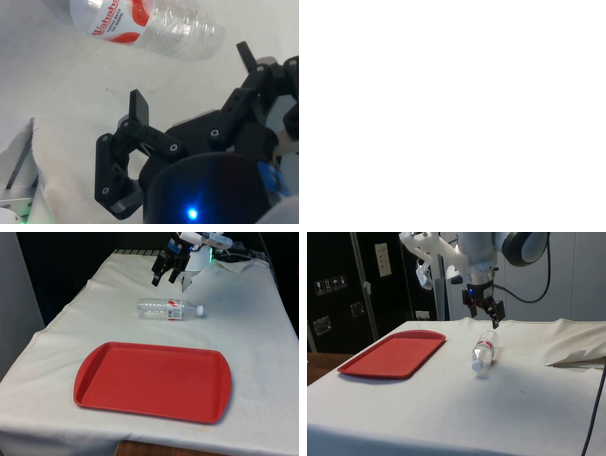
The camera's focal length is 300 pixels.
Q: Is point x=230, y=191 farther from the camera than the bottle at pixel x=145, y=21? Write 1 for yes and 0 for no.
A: 0
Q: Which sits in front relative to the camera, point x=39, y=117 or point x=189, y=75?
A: Of point x=39, y=117 and point x=189, y=75, nearest the camera position is point x=39, y=117.
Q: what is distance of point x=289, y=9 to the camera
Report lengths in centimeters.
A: Point x=289, y=9 sits 43.3cm from the camera.
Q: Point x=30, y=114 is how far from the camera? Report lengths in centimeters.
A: The distance from the camera to point x=30, y=114 is 38.0cm.
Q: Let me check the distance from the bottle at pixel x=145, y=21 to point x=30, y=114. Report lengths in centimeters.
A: Point x=30, y=114 lies at a distance from the bottle at pixel x=145, y=21 of about 20.3cm.
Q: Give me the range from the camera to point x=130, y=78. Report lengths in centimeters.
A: The distance between the lens and point x=130, y=78 is 40.5cm.
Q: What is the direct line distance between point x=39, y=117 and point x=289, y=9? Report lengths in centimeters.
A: The distance separating point x=39, y=117 and point x=289, y=9 is roughly 37.9cm.
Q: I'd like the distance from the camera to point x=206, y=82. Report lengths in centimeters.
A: Relative to the camera, point x=206, y=82 sits at a depth of 48.0cm.
